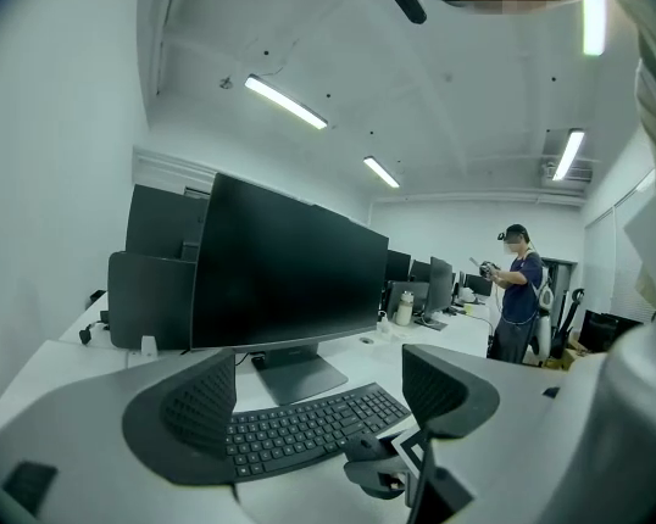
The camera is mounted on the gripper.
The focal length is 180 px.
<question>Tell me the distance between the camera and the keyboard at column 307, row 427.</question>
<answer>0.9 ft</answer>
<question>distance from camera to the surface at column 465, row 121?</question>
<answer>6.7 ft</answer>
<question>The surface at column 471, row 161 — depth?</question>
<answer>9.5 ft</answer>
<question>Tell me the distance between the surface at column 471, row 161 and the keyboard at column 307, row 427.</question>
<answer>15.1 ft</answer>
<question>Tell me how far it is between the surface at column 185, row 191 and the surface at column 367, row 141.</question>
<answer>11.2 ft</answer>
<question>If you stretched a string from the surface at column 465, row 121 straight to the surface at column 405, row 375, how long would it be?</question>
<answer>12.1 ft</answer>
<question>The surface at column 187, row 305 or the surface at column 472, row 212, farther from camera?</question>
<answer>the surface at column 472, row 212</answer>
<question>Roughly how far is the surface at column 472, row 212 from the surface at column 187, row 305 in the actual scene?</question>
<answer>15.6 ft</answer>
